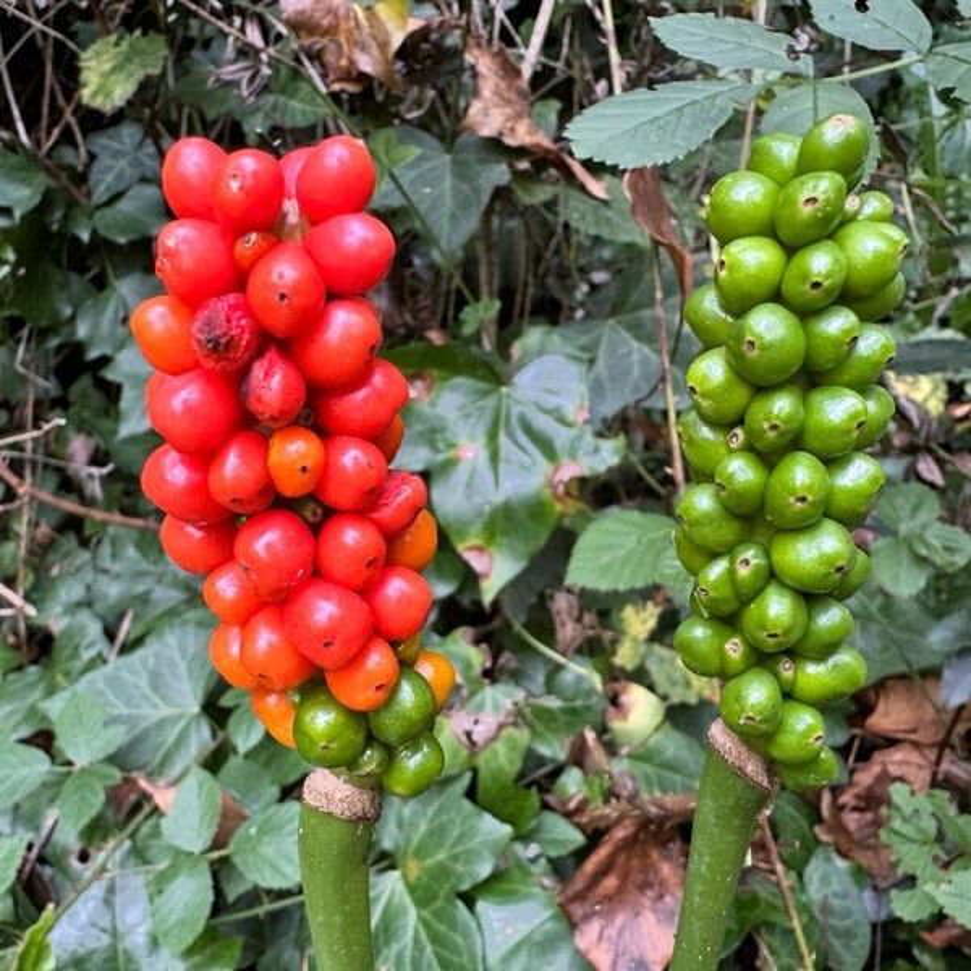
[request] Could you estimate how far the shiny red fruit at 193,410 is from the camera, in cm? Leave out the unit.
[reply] 16.7
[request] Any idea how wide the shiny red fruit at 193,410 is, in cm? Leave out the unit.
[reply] 1.0
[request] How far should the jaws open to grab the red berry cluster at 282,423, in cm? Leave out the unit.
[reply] 2.8
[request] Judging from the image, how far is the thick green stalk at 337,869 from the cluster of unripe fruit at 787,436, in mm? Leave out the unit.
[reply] 74
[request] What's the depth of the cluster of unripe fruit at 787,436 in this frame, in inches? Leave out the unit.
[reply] 6.8
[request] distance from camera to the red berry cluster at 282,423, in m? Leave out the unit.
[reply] 0.169
